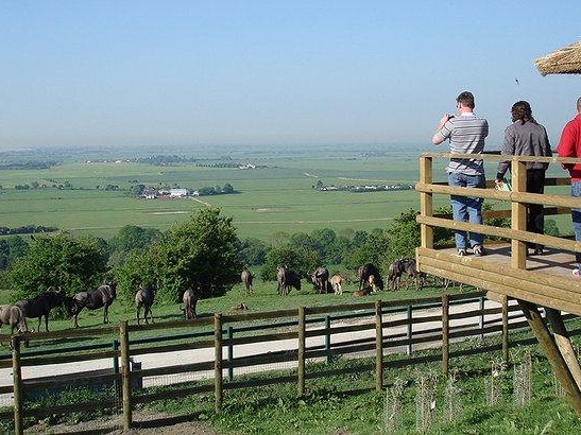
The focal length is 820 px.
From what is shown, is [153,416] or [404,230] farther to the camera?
[404,230]

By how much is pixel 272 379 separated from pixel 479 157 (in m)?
6.10

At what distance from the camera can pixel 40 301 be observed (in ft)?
85.6

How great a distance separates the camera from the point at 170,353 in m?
20.5

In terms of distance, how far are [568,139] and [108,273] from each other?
42205mm

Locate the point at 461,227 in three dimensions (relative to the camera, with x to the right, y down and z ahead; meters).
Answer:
(1.79, 0.11, 8.59)

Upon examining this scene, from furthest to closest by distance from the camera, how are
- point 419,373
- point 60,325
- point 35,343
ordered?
point 60,325, point 35,343, point 419,373

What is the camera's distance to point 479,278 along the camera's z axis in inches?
341

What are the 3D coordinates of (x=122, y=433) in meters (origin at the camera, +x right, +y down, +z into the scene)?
(-2.48, 3.19, 12.03)

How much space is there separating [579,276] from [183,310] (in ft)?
74.9

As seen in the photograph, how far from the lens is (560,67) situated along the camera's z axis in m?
9.00

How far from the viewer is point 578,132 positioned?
7940mm

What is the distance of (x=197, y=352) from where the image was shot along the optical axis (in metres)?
20.2

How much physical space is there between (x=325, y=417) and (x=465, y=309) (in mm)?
13878

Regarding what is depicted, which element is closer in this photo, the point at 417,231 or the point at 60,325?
the point at 60,325

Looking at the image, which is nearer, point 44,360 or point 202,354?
point 44,360

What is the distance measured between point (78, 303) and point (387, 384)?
17.2 metres

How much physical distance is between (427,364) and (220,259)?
95.6ft

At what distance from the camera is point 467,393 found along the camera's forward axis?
1318 centimetres

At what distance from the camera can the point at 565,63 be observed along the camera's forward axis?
29.2ft

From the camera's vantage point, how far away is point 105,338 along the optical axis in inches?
963

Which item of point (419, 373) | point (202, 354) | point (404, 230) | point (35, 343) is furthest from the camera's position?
point (404, 230)

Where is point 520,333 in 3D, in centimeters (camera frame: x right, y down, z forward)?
(519, 262, 1854)
